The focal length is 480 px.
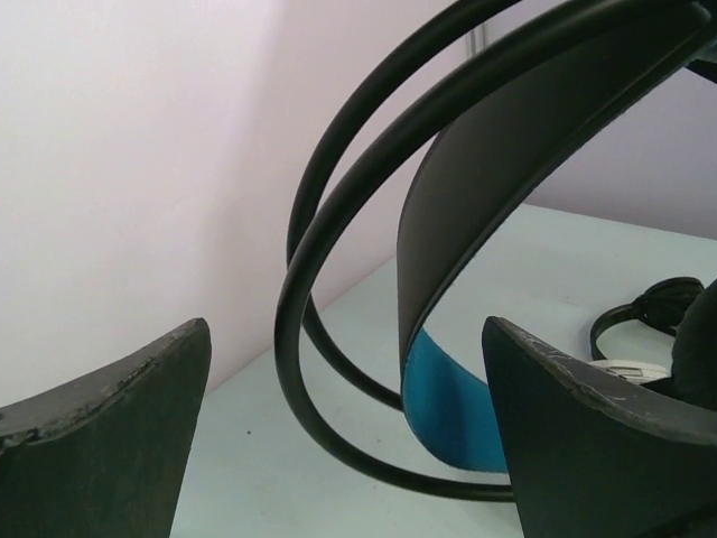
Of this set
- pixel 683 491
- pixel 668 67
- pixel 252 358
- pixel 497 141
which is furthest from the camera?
pixel 252 358

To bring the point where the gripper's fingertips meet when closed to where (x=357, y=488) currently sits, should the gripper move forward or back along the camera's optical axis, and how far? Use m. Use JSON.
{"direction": "forward", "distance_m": 0.355}

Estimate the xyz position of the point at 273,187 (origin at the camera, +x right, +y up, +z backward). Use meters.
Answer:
(-0.117, 0.112, -0.665)

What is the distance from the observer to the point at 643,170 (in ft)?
2.63

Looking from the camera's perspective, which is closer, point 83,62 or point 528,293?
point 83,62

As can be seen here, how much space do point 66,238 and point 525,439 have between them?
1.717 feet

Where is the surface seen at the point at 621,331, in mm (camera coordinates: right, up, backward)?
(337, -80, -616)

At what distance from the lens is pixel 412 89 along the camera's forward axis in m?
0.80

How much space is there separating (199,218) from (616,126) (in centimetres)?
67.9

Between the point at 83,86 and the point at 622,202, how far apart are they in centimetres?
83.4

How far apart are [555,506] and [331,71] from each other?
675 millimetres

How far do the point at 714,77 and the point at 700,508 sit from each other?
0.16 m

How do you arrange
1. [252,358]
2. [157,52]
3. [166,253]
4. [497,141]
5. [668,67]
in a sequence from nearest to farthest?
[668,67]
[497,141]
[157,52]
[166,253]
[252,358]

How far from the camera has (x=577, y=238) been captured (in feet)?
2.67

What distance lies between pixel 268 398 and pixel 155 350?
55.6 cm

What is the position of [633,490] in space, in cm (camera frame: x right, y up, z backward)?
(4.1, -3.3, -7.1)

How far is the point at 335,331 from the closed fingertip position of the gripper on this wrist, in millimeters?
589

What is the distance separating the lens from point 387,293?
2.583 ft

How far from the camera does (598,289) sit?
692mm

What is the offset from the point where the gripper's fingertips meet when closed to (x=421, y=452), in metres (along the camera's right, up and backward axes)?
(0.073, -0.183, -0.379)

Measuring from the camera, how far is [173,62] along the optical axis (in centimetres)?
52.8

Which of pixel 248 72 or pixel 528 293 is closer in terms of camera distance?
pixel 248 72

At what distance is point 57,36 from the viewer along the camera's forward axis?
448 mm

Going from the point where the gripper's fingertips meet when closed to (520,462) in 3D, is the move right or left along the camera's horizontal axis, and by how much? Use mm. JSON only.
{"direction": "right", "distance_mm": 43}

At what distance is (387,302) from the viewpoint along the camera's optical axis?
30.22 inches

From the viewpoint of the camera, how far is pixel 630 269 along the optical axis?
0.72m
